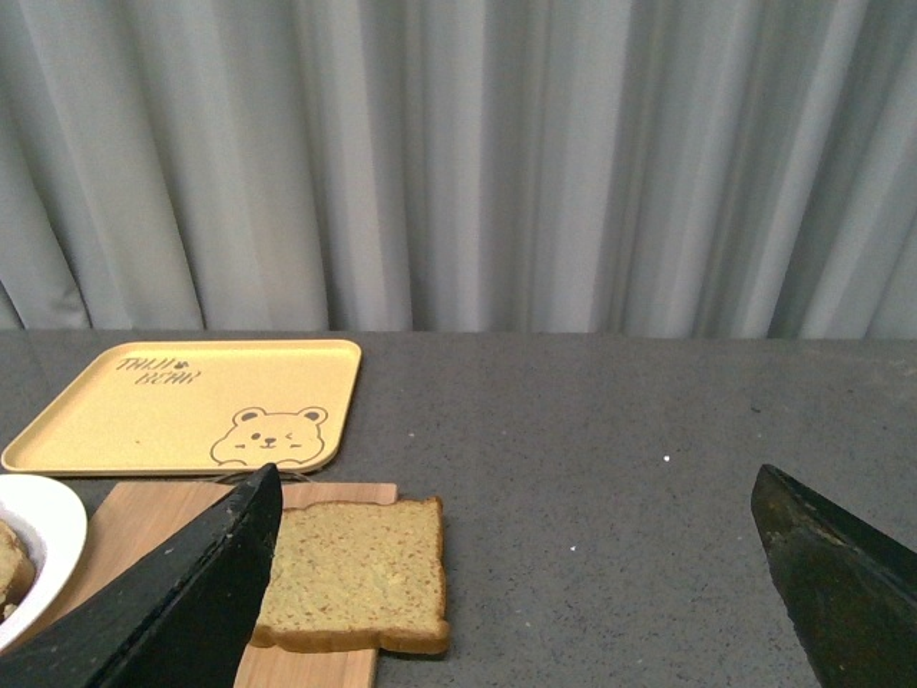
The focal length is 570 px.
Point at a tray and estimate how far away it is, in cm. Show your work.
Pixel: (154, 407)
Endpoints: (45, 410), (349, 405)
Size in the image = √((349 − 45)² + (410 − 405)²) = 304 px
Actual size ≈ 31.0 cm
Distance = focal length × actual size ÷ size in the image = 570 × 31.0 ÷ 304 = 58.1 cm
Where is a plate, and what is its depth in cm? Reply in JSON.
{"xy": [39, 508], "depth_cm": 42.5}
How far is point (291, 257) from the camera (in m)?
0.698
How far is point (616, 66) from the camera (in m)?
0.583
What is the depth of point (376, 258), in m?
0.704
